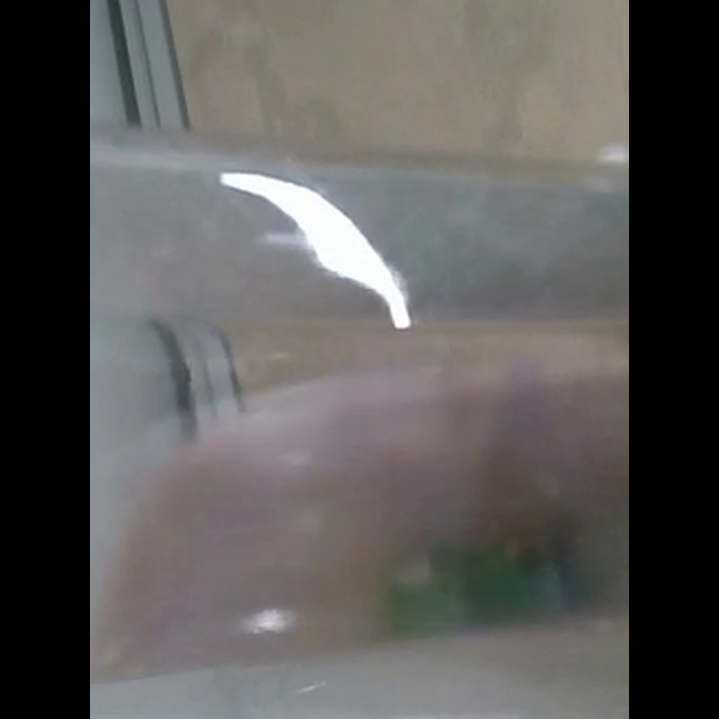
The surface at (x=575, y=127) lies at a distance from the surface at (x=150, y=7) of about 39.2 cm.
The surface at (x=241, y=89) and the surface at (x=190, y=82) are 5.3 cm apart.
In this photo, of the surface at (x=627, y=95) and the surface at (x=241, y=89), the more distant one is the surface at (x=241, y=89).
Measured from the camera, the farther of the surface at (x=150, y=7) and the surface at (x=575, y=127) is the surface at (x=150, y=7).
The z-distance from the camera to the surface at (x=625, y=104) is 52.3 cm.
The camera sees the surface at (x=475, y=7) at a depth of 58.8 cm.
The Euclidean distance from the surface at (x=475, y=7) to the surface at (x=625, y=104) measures 12.9 cm.
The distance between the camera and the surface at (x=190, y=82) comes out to 70.4 cm.
